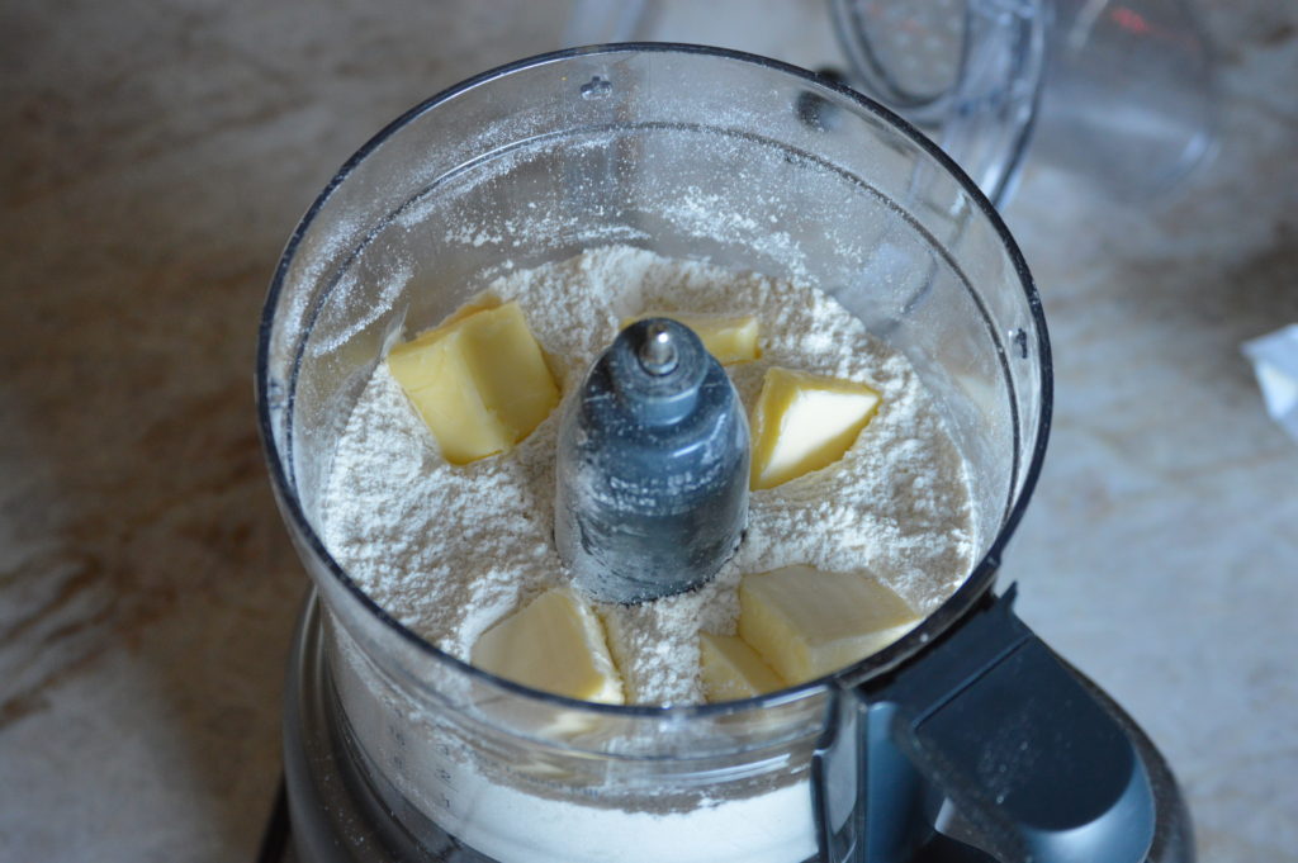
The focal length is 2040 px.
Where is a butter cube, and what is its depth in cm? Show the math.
Location: (818, 619)
Edge pixels: (739, 619), (918, 619)
Span in the image = 918 - 739 = 179 px
True span ≈ 4.5 cm
Distance from the camera = focal length * true span / span in the image = 2040 * 4.5 / 179 = 51.3 cm
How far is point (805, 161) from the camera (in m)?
0.600
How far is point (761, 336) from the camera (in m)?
0.587
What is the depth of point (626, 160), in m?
0.615
